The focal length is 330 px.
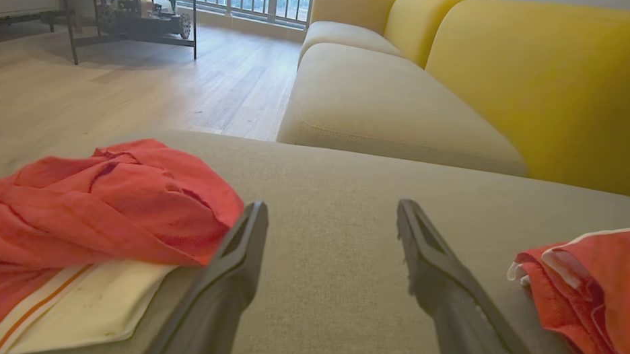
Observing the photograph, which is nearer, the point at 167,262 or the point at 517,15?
the point at 167,262

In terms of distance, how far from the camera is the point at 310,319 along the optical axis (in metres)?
0.24

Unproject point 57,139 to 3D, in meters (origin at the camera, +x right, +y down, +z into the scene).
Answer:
(-0.800, -0.116, 1.033)

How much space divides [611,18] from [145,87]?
1.61 meters

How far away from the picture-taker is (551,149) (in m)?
0.68

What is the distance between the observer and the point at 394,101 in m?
0.84

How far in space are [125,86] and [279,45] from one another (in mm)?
1493

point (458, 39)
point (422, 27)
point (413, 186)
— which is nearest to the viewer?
point (413, 186)

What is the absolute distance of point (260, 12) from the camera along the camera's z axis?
2952 mm

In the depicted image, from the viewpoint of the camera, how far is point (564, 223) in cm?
39.4

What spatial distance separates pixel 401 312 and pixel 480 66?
3.175 ft

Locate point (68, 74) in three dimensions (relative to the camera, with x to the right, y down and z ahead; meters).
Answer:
(-1.098, -0.458, 1.463)

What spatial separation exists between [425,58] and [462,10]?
298mm

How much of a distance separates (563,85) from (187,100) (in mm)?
1338

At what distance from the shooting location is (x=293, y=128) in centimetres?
70.7

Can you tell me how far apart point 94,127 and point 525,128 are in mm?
1302

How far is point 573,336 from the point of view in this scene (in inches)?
8.38

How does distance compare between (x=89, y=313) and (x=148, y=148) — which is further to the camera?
(x=148, y=148)

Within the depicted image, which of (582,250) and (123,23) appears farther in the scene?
(123,23)

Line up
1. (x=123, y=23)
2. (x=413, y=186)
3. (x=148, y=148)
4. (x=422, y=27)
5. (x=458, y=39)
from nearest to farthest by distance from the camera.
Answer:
(x=148, y=148), (x=413, y=186), (x=458, y=39), (x=422, y=27), (x=123, y=23)

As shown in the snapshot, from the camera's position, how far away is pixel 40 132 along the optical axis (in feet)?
3.44

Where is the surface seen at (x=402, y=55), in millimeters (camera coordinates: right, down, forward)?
(434, -605, 1597)

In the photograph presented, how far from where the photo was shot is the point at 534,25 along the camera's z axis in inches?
31.24
